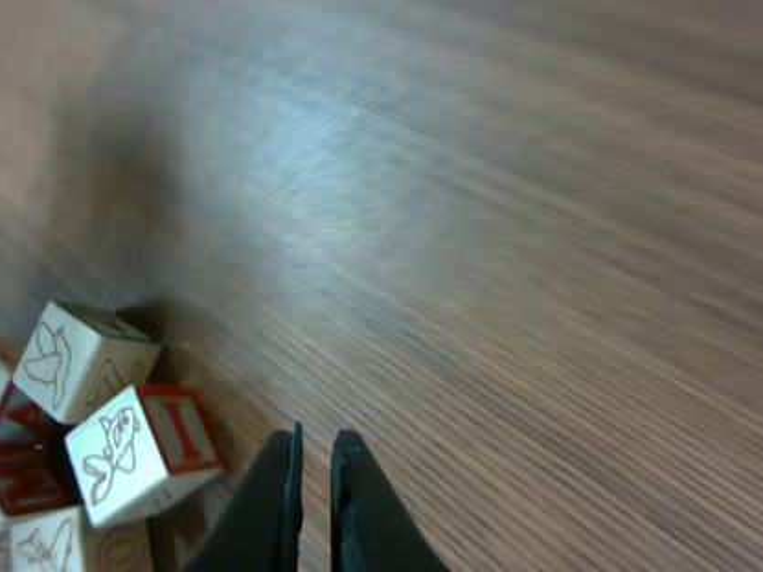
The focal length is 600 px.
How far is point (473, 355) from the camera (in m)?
0.165
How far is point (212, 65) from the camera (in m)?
0.232
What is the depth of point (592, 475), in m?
0.146
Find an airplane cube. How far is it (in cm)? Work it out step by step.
Location: (57, 543)
Opposite edges: (11, 538), (148, 538)
Size in the image = 148 - 11 = 137 px
Actual size ≈ 4.0 cm
Depth = focal length × actual size / size in the image = 600 × 4.0 / 137 = 17.5 cm
